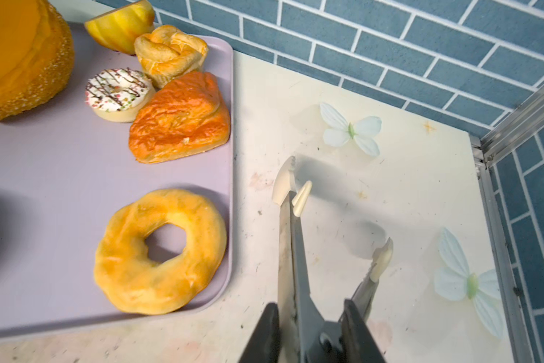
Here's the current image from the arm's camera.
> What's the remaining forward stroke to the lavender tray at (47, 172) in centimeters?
16.8
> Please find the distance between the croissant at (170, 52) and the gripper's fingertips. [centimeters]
34.5
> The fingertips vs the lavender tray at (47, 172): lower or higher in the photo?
lower
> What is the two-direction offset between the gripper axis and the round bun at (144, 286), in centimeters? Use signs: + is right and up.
-12.9, -7.7
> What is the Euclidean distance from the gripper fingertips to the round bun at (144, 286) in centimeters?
17.0
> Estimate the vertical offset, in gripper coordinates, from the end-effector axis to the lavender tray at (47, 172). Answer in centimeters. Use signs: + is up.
-2.4
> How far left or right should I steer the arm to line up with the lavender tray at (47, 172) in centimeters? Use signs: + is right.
-26.4
